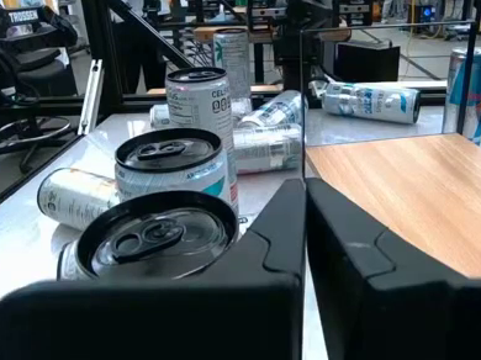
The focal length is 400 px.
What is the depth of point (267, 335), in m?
0.037
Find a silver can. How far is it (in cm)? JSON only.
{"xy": [77, 194], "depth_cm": 38.3}
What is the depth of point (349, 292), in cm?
7.0
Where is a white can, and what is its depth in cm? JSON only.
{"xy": [350, 100], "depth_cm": 68.2}
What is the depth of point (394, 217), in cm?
32.0
